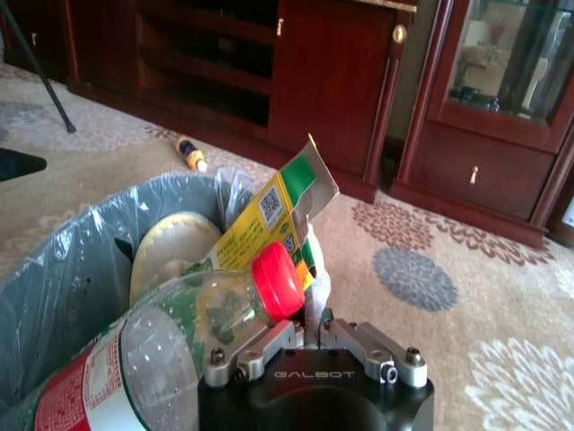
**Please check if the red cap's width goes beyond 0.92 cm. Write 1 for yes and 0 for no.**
1

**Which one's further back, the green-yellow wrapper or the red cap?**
the green-yellow wrapper

